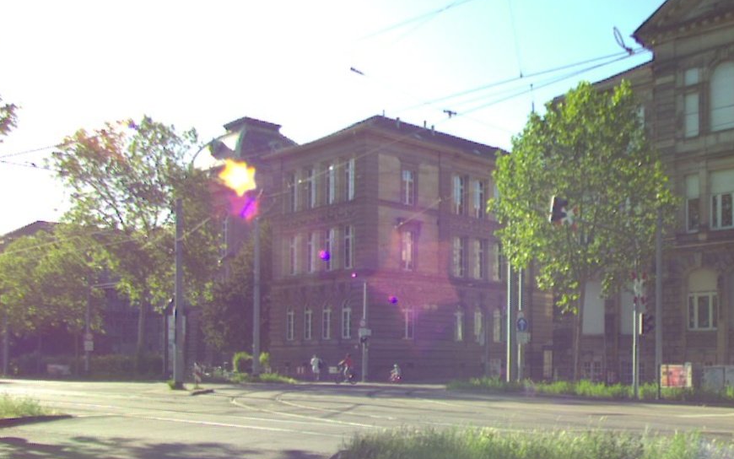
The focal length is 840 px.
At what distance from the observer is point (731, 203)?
37.2 metres

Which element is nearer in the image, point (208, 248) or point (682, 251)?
point (682, 251)

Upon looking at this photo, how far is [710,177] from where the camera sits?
125 feet

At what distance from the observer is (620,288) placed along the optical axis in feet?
115

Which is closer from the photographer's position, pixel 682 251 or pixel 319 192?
pixel 682 251

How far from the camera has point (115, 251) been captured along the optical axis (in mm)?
53720

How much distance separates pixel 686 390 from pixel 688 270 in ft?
31.3

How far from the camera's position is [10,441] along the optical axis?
15.5 meters

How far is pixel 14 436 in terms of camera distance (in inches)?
646

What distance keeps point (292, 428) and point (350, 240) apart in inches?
1665

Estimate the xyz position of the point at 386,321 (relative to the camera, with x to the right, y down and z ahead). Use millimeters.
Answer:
(1379, 5994, 56887)

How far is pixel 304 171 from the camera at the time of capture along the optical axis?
206 feet

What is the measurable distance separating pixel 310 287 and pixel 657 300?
28.2 m

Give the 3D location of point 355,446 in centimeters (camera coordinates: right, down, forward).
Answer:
(-17, 300, 1183)

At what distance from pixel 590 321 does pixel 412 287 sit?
17.8 meters

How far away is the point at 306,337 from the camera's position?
202ft

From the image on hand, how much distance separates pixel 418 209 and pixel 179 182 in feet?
52.9

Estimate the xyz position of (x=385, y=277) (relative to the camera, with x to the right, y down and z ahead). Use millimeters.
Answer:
(1337, 3113, 57235)

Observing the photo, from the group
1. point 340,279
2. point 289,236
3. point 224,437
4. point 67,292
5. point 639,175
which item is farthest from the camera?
point 67,292

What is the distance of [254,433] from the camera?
50.9ft

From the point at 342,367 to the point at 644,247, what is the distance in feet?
65.0

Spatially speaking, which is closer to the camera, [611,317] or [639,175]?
[639,175]

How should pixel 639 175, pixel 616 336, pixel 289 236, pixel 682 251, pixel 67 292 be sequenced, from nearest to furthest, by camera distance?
pixel 639 175 → pixel 682 251 → pixel 616 336 → pixel 289 236 → pixel 67 292
